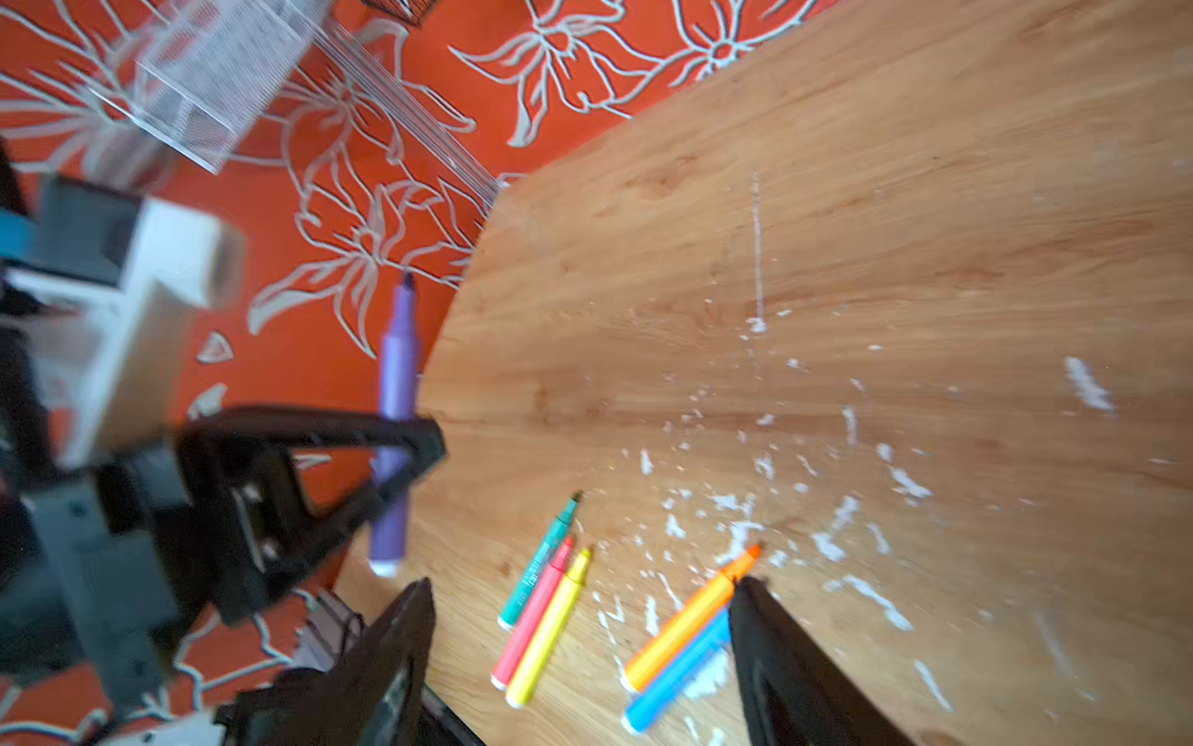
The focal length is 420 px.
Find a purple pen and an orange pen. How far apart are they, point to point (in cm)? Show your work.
Purple pen: pixel (399, 343), depth ≈ 17.7 cm
Orange pen: pixel (685, 625), depth ≈ 26.7 cm
Offset in the image plane ≈ 21.9 cm
Depth offset = 26.7 − 17.7 = 9.0 cm
Distance = √(offset in the image plane² + depth offset²) = √(21.9² + 9.0²) = 23.7 cm
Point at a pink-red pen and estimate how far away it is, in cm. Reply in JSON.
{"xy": [548, 581], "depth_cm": 34.8}
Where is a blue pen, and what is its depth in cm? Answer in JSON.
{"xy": [648, 708], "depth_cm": 26.0}
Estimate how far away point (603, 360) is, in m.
0.440
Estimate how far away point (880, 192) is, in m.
0.320
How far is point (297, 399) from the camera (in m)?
0.619
